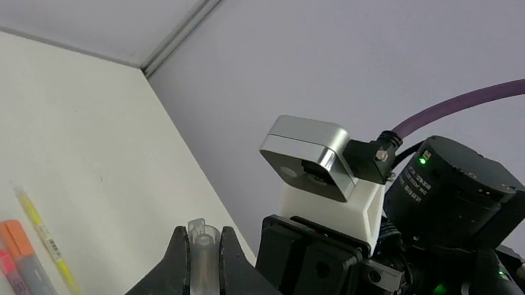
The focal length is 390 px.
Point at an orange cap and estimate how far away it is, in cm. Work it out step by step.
Location: (10, 231)
Edge pixels: (5, 221), (22, 256)
Size in pixels = sqrt((22 - 5)^2 + (256 - 221)^2) = 39 px
Real size ≈ 4.1 cm
Depth = focal length * real size / size in pixels = 390 * 4.1 / 39 = 41.0 cm
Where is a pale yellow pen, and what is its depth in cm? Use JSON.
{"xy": [28, 206], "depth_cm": 44.6}
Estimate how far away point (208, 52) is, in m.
0.867
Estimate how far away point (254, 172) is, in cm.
83.3
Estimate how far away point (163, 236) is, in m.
0.603
